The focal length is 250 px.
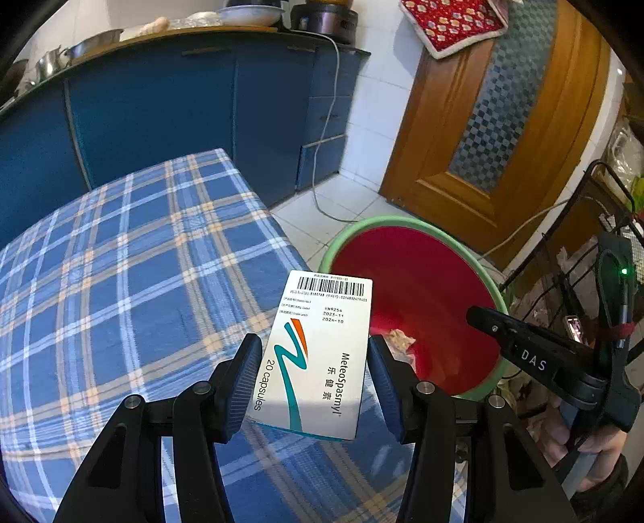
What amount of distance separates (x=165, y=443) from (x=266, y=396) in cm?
9.2

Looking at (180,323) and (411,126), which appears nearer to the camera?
(180,323)

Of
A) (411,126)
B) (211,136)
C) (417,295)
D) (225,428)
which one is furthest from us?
(411,126)

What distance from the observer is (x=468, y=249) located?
3.868ft

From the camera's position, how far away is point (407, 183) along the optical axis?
3.813 ft

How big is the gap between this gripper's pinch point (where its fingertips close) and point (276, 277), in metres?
0.09

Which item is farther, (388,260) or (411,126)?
(411,126)

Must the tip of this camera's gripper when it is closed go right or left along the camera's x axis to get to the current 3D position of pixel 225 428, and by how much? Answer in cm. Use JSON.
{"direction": "left", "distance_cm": 2.8}

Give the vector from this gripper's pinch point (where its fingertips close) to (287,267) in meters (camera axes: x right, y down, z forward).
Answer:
(-0.024, -0.042, 0.079)

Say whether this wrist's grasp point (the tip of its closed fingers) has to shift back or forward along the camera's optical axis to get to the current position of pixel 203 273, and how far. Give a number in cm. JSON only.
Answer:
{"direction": "forward", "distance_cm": 6.3}

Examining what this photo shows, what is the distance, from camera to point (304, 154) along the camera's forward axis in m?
1.04

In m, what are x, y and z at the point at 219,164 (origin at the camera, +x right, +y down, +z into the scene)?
(-0.139, -0.160, 0.312)

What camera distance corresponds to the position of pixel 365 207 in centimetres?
125.2

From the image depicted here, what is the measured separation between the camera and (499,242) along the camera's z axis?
103.9cm

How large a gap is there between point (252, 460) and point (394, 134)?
135.8 cm

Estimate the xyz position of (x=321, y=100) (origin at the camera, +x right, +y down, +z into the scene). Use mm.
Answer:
(24, -761, 885)

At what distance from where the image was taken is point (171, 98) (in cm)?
41.4

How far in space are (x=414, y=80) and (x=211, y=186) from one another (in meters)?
1.13

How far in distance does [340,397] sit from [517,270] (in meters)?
0.69

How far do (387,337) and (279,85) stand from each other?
0.84 m

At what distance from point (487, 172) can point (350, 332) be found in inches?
47.81

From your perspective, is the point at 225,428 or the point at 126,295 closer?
the point at 225,428

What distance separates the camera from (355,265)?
1.106ft

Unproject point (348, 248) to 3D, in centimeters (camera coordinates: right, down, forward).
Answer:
(3.8, -3.2, 29.3)

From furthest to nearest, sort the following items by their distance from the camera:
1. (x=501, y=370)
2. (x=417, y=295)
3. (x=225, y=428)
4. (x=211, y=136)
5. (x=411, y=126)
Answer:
(x=411, y=126), (x=211, y=136), (x=417, y=295), (x=501, y=370), (x=225, y=428)

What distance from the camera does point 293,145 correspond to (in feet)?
3.11

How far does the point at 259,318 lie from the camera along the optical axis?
176 millimetres
